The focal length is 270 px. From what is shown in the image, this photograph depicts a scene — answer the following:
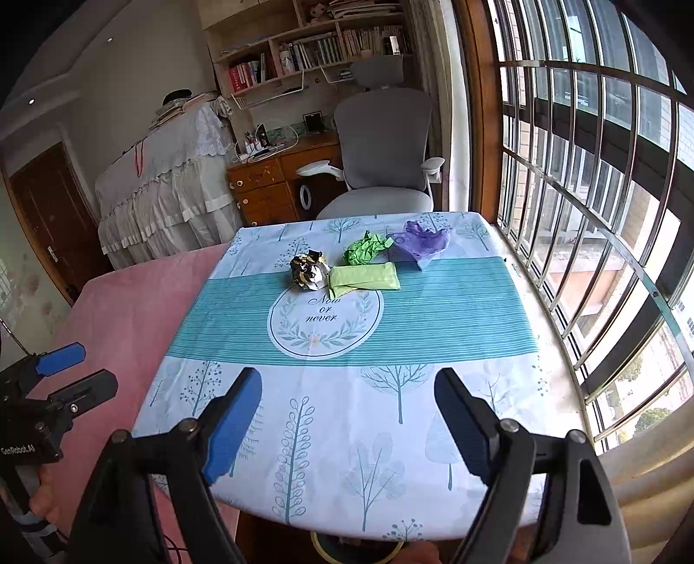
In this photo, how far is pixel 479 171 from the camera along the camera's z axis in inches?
38.78

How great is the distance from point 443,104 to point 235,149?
4.315ft

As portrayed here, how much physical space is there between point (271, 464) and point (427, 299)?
339 millimetres

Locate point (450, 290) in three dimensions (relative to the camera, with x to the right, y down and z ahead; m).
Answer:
(0.174, -0.013, 0.427)

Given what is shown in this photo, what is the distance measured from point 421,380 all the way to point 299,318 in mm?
228

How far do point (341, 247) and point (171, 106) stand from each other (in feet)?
5.843

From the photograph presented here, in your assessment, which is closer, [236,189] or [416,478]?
[416,478]

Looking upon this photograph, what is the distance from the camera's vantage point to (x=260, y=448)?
29.1 cm

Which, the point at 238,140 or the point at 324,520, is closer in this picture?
the point at 324,520

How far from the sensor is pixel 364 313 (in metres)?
0.427

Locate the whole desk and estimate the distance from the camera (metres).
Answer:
(456, 303), 0.405 metres

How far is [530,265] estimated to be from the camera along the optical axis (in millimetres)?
851

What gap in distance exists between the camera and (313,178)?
58.11 inches

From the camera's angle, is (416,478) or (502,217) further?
(502,217)

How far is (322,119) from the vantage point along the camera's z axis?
147.0 centimetres

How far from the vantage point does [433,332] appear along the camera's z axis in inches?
14.79

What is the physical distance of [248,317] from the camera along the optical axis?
0.470 metres

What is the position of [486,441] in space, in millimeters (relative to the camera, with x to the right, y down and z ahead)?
(41, 42, 63)
